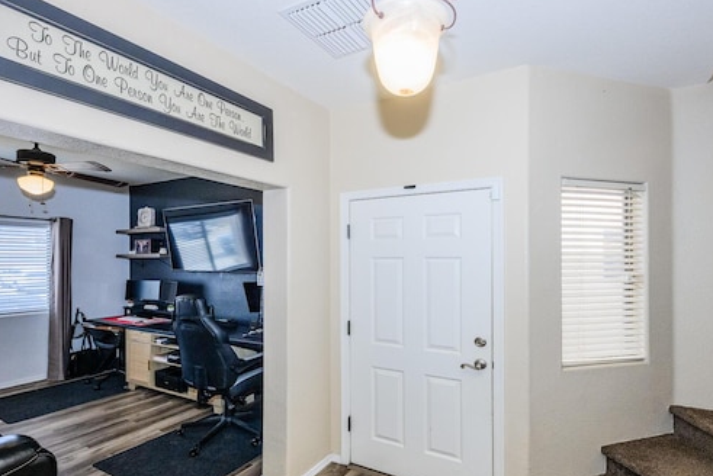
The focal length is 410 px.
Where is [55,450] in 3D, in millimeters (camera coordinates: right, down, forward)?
(-2348, 1662, 3014)

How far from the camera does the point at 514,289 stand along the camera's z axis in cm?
234

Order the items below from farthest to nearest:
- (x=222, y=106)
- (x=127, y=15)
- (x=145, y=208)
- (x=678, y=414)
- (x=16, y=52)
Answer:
(x=145, y=208) > (x=678, y=414) > (x=222, y=106) > (x=127, y=15) > (x=16, y=52)

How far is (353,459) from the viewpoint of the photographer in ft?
9.26

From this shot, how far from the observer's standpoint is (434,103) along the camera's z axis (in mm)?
2636

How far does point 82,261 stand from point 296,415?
4175mm

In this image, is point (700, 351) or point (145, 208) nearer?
point (700, 351)

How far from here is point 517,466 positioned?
2.29m

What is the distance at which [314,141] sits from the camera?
9.29 ft

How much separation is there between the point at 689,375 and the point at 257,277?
11.7ft

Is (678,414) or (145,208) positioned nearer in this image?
(678,414)

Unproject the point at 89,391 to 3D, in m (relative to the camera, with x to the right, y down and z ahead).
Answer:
(-3.03, 1.74, 4.43)

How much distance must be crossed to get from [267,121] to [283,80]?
0.31 meters

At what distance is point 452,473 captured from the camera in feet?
8.13

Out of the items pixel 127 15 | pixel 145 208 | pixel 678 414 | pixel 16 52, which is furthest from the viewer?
pixel 145 208

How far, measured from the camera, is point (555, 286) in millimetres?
2361

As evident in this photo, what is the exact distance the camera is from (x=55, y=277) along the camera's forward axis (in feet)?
15.7

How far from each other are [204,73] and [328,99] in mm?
968

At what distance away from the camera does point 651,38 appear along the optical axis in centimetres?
210

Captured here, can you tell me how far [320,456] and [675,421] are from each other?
2.31 meters

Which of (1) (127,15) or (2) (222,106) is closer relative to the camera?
(1) (127,15)

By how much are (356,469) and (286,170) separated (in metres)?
2.12

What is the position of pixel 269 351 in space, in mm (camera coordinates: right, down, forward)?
(-578, 757, 2628)
